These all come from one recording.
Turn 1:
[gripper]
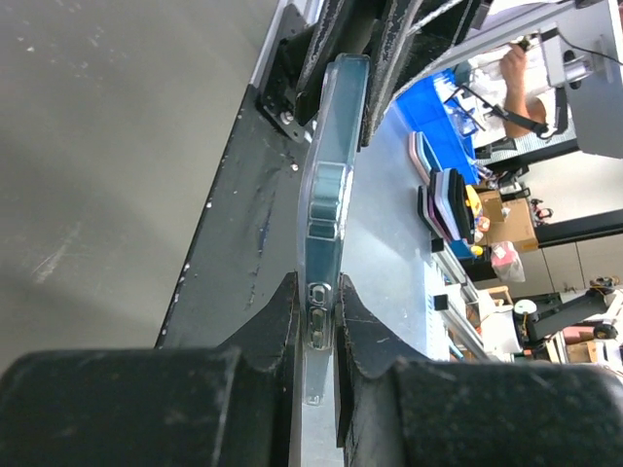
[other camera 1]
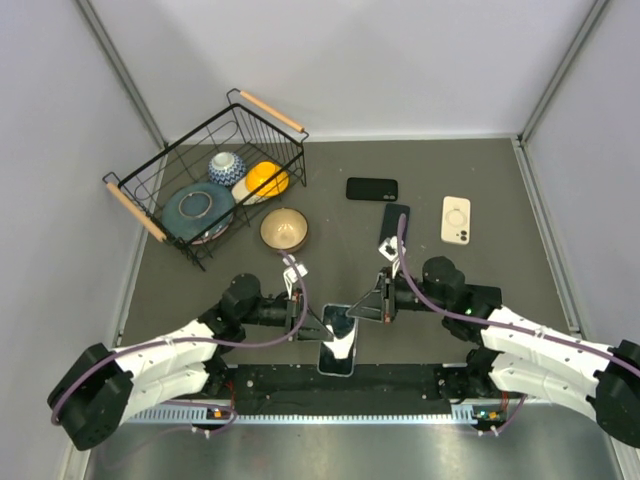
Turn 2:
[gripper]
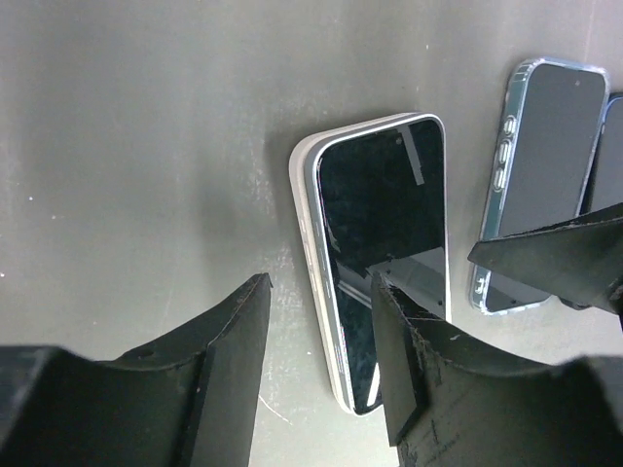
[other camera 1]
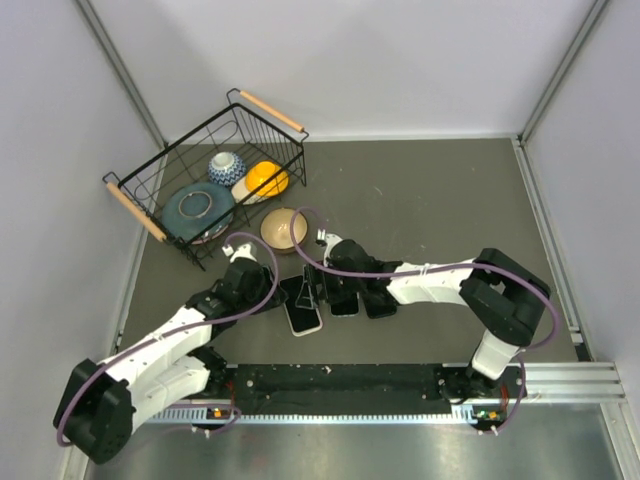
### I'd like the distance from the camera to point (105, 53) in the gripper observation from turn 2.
It's 0.12 meters away.

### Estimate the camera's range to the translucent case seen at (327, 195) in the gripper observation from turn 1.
Looks like 0.08 meters.

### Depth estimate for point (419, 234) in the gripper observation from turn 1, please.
0.72 meters or so.

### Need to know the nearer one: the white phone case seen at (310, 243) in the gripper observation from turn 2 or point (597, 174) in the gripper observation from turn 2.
The white phone case seen at (310, 243) in the gripper observation from turn 2 sits closer.

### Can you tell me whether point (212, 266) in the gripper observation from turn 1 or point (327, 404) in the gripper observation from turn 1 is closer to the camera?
That would be point (212, 266) in the gripper observation from turn 1.

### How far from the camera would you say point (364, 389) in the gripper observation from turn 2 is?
Its depth is about 0.19 meters.

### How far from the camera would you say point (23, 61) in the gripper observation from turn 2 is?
I'd estimate 0.12 meters.

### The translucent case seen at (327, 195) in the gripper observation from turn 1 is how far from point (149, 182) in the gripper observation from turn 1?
~0.20 meters

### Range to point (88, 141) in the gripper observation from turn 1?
0.22 meters from the camera.

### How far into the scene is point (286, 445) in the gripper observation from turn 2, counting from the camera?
The depth is 0.20 meters.

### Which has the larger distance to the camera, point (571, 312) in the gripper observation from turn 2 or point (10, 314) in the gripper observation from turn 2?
Point (571, 312) in the gripper observation from turn 2 is farther.

